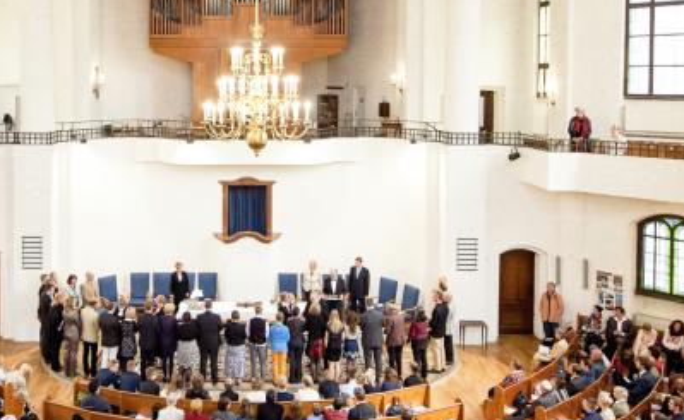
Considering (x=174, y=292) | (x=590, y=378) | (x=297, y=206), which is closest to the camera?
(x=590, y=378)

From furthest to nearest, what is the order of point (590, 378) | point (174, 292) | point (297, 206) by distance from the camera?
point (297, 206) > point (174, 292) > point (590, 378)

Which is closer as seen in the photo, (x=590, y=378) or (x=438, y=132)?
(x=590, y=378)

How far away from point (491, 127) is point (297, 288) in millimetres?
5528

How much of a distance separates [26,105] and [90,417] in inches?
350

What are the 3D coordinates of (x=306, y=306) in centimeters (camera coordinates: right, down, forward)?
(-65, 171, 1776)

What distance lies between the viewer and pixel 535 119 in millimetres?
21442

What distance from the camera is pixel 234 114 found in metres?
12.0

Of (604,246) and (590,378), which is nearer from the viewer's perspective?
(590,378)

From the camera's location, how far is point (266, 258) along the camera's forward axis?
21.1 meters

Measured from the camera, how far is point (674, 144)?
1742 centimetres

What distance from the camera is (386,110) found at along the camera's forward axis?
2181 centimetres

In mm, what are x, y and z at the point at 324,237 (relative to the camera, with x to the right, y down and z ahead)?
(-387, 592, 21595)

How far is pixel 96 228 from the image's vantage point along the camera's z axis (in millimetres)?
20449

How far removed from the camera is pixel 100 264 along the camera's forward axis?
20.6 meters

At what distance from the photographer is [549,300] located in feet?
64.0

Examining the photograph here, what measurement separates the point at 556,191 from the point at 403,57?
14.2ft

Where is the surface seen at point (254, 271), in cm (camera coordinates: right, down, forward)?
(-186, 130, 2106)

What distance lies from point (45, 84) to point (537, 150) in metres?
9.50

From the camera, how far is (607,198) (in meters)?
19.6

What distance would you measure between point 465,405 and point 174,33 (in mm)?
10236

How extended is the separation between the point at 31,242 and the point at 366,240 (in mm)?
7080

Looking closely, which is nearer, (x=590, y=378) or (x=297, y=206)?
(x=590, y=378)
